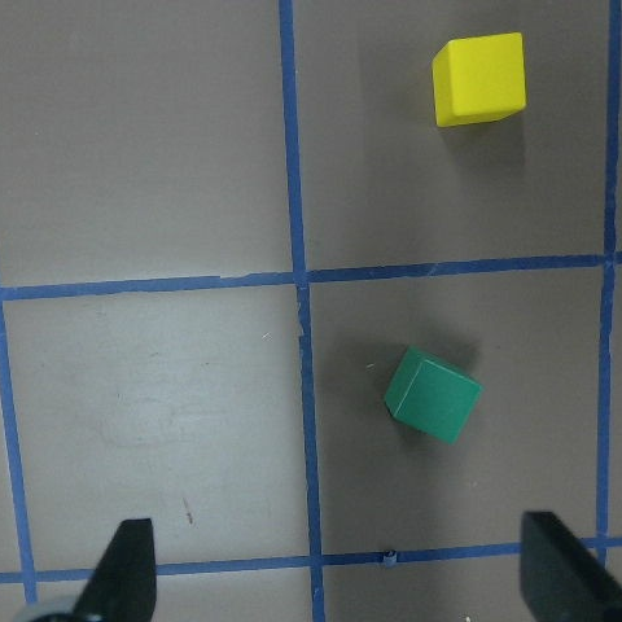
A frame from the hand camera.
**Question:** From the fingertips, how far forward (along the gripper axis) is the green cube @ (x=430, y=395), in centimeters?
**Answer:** 27.1

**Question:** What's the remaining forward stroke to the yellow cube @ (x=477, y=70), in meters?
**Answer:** 0.265

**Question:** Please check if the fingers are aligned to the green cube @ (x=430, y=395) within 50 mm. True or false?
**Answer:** false

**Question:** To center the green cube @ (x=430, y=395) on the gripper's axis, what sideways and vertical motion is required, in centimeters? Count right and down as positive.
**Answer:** [9.2, 3.1]

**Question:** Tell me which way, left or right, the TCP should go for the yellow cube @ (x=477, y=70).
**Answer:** right

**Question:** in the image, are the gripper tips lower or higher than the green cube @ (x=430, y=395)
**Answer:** lower

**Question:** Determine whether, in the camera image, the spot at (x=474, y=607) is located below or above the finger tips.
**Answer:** below

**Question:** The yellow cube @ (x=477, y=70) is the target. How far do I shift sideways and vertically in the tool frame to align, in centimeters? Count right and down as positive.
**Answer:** [11.7, -19.4]

